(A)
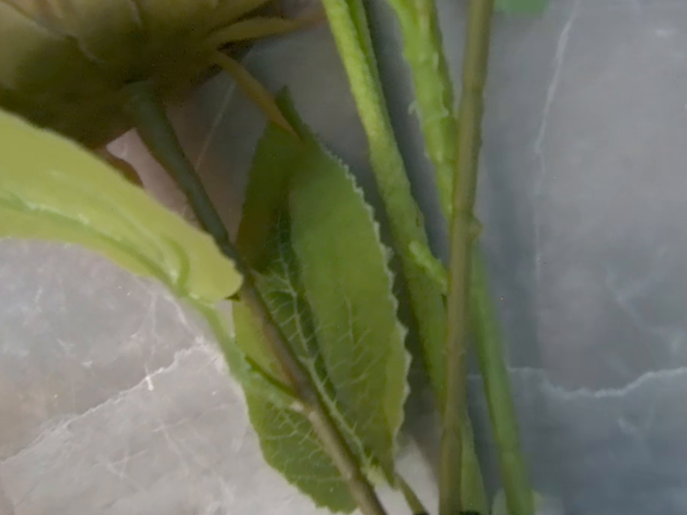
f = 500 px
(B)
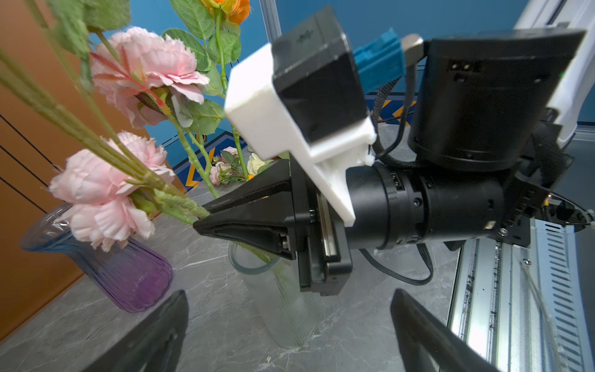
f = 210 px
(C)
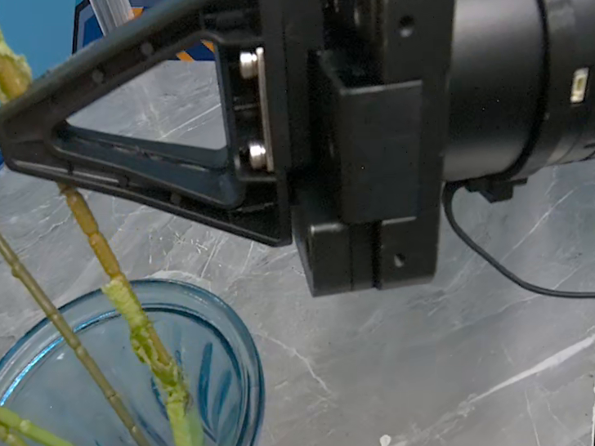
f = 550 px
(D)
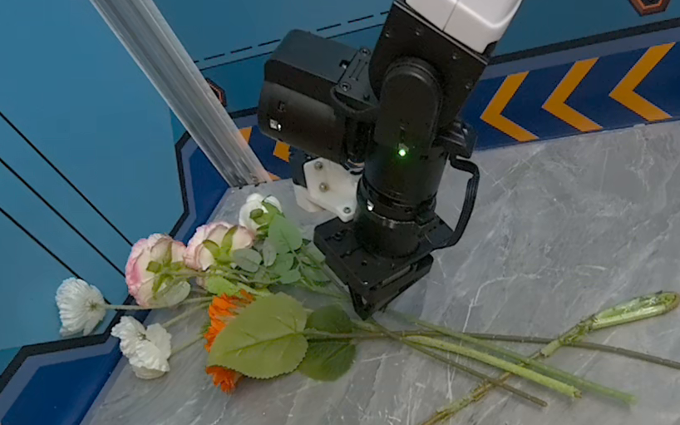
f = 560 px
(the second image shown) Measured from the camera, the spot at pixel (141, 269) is 40.6 centimeters away.
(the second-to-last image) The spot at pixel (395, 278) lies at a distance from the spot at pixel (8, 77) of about 10.9 centimeters.
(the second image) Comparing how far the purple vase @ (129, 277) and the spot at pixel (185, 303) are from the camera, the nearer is the spot at pixel (185, 303).
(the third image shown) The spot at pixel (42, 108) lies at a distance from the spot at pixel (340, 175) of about 8.1 centimeters.
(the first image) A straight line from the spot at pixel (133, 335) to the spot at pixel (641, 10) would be 15.5 centimeters long.
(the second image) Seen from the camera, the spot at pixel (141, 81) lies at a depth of 13.0 centimeters.
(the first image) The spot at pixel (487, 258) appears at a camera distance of 10.4 centimeters.
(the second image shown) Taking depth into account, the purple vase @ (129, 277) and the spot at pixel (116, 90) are 38.0 centimeters apart.
